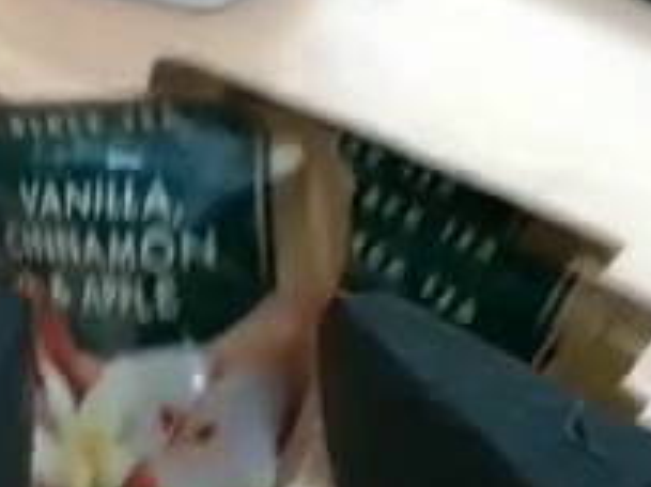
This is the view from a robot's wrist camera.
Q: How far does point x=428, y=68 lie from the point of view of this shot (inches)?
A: ~12.4 inches.
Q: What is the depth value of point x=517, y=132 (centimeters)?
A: ~30.5 centimeters.
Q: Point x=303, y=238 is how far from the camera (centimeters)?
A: ~12.7 centimeters.
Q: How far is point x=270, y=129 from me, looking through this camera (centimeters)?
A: ~12.7 centimeters.
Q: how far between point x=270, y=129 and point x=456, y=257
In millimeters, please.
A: ~34 millimeters.
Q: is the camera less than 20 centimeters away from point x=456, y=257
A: Yes.
